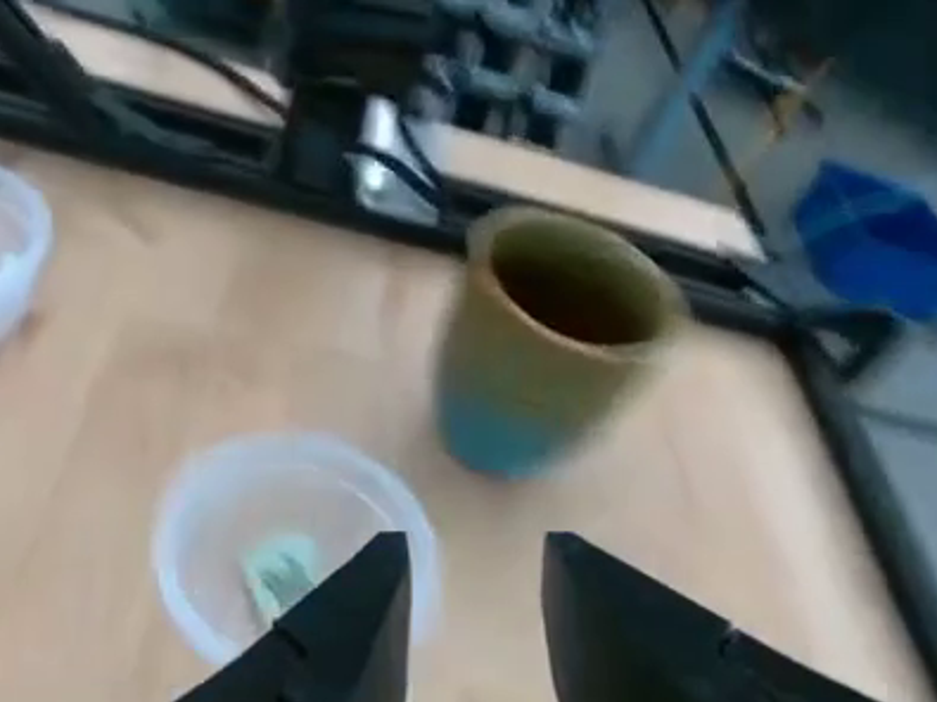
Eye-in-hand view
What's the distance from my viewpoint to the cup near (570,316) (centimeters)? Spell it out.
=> thirty-eight centimetres
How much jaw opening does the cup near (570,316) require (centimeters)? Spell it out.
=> nine centimetres
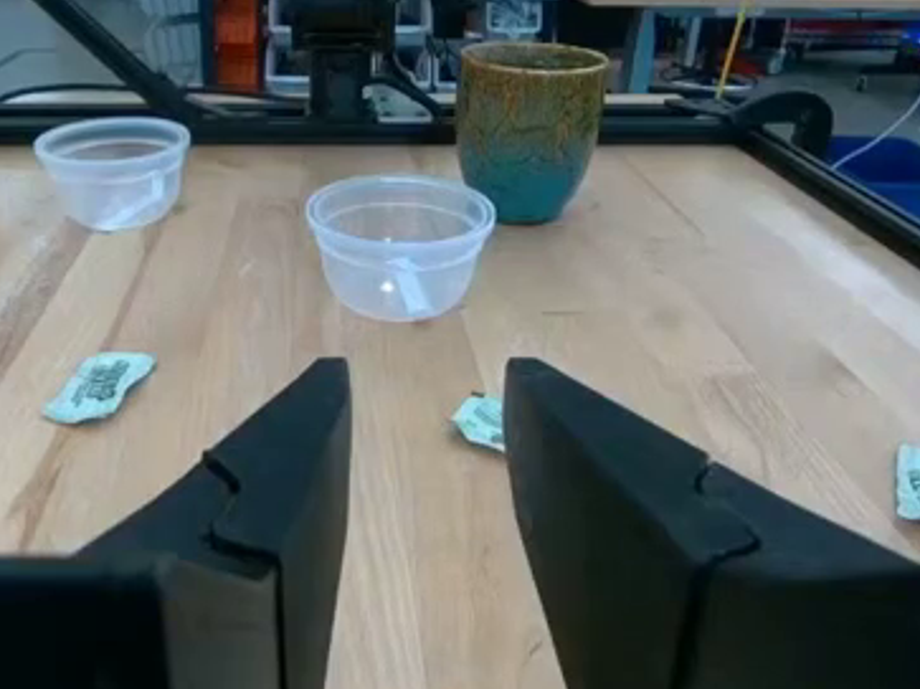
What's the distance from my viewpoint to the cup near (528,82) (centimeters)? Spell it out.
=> fifty-one centimetres
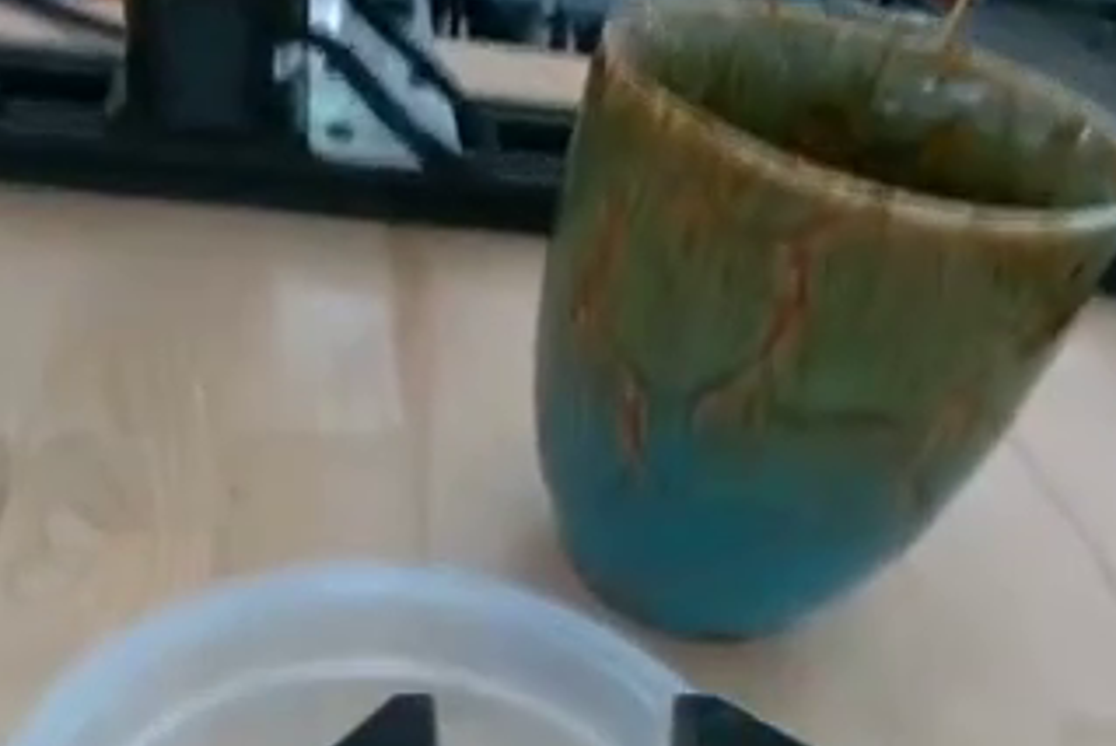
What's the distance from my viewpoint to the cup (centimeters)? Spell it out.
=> sixteen centimetres
